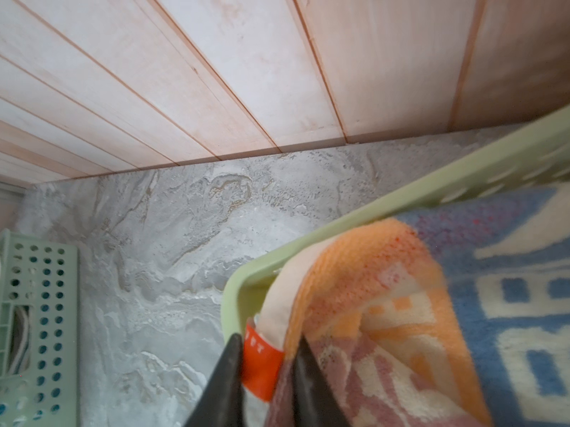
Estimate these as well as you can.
range the striped towel located at (421, 315) to the orange tag located at (260, 364) - 97 mm.
the orange tag located at (260, 364) depth - 69 mm.
farther from camera (the spot at pixel (269, 169) vs the striped towel located at (421, 315)) - The spot at pixel (269, 169).
